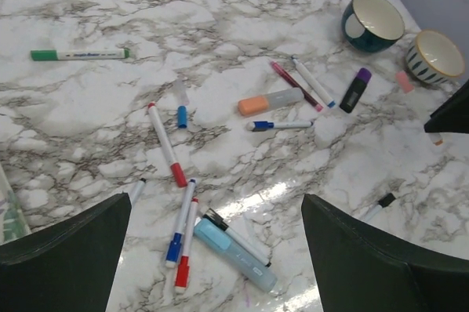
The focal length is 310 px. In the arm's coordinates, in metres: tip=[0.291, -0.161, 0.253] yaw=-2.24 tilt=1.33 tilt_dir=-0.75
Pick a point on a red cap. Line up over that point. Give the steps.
Red cap: at (179, 175)
Going straight down, the gripper lands at: (161, 262)
Error right in the picture ~ 0.012 m
Error up in the picture ~ 0.105 m
Picture right, in the arm's axes = (cos(yaw), sin(yaw)) = (cos(-2.24), sin(-2.24)) = (-0.620, -0.784)
Picture up, in the arm's axes = (-sin(yaw), cos(yaw)) = (0.784, -0.620)
Move = error right * picture right + error up * picture up = 0.012 * (-0.620, -0.784) + 0.105 * (0.784, -0.620) = (0.075, -0.075) m
Target = tip + move = (0.291, -0.161) + (0.075, -0.075) = (0.366, -0.236) m
Length of the move = sqrt(0.075**2 + (-0.075)**2) = 0.106 m
Lined up before moving (within 0.02 m)? 0.106 >= 0.02, so no
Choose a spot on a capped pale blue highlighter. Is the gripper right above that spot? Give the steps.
Capped pale blue highlighter: at (234, 253)
Going straight down, the gripper lands at: (161, 262)
Error right in the picture ~ 0.084 m
Error up in the picture ~ 0.012 m
Picture right, in the arm's axes = (cos(yaw), sin(yaw)) = (cos(-2.24), sin(-2.24)) = (-0.620, -0.784)
Picture up, in the arm's axes = (-sin(yaw), cos(yaw)) = (0.784, -0.620)
Move = error right * picture right + error up * picture up = 0.084 * (-0.620, -0.784) + 0.012 * (0.784, -0.620) = (-0.043, -0.073) m
Target = tip + move = (0.291, -0.161) + (-0.043, -0.073) = (0.248, -0.234) m
Length of the move = sqrt((-0.043)**2 + (-0.073)**2) = 0.085 m
Lined up (within 0.02 m)? 0.085 >= 0.02, so no
